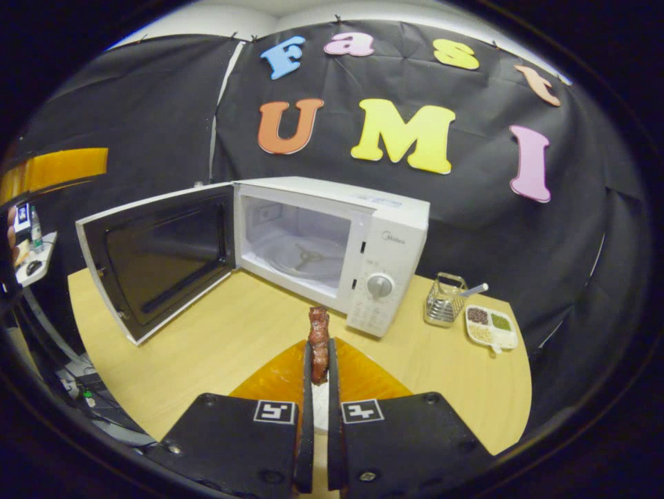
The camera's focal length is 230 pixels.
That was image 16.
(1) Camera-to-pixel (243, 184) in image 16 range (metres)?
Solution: ~0.46 m.
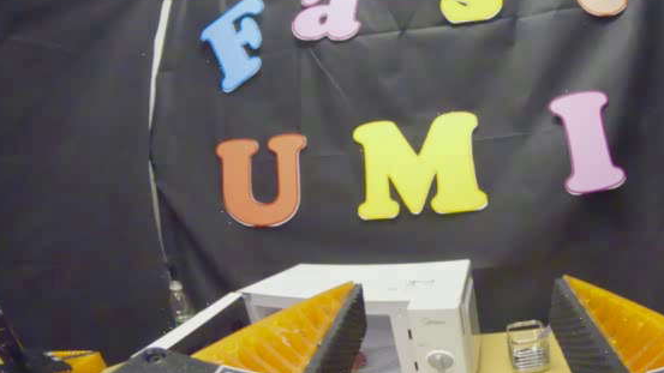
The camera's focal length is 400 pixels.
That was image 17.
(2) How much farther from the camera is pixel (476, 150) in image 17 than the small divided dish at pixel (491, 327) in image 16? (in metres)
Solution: 0.54 m.
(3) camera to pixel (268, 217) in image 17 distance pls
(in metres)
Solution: ~1.16 m.
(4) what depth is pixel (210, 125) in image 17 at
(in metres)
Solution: ~1.22 m.
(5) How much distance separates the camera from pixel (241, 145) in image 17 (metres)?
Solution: ~1.19 m.
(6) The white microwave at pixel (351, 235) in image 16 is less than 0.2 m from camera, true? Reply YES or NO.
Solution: NO.
